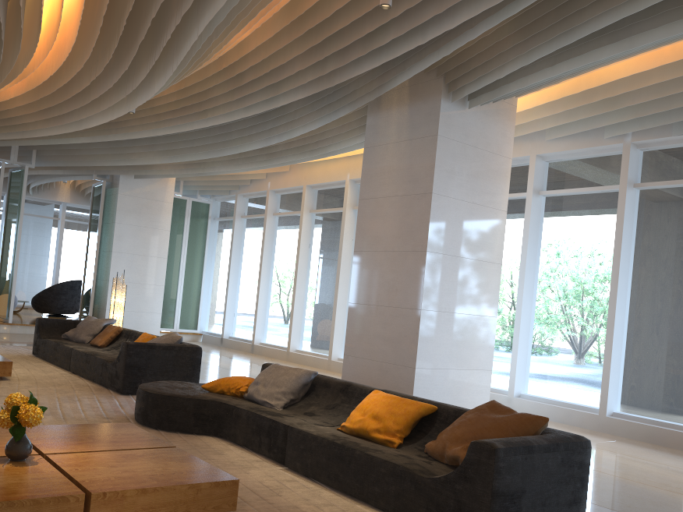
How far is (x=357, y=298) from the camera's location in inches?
322

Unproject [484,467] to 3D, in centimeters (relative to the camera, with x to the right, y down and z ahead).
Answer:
(73, 108, 346)

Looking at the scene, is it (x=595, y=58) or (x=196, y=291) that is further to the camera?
(x=196, y=291)

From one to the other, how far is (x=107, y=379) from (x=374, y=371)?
9.91 ft

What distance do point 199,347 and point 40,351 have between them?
3426 mm

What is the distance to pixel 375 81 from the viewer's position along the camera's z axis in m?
7.57

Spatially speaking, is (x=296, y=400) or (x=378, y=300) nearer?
(x=296, y=400)

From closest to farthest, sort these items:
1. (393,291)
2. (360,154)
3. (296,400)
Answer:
(296,400) → (393,291) → (360,154)

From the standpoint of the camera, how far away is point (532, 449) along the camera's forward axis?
3612mm

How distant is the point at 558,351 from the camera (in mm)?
8957

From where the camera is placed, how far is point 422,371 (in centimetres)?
732

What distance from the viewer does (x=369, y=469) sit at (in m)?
4.15

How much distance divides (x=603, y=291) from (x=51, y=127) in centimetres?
885

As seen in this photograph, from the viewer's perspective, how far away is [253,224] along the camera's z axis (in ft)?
51.5

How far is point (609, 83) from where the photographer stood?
783 centimetres

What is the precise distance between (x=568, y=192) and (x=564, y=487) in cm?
598

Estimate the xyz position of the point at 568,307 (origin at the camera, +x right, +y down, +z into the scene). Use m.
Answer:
(2.97, 0.67, 8.93)

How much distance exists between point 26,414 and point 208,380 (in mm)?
5965

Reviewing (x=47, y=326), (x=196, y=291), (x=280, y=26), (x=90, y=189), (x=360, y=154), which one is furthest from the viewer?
(x=90, y=189)

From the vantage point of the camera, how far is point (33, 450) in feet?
12.8

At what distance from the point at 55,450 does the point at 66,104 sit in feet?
25.6

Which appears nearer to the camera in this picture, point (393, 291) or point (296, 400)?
point (296, 400)

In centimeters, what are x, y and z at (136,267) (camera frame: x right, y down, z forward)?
(-448, 26, 1529)
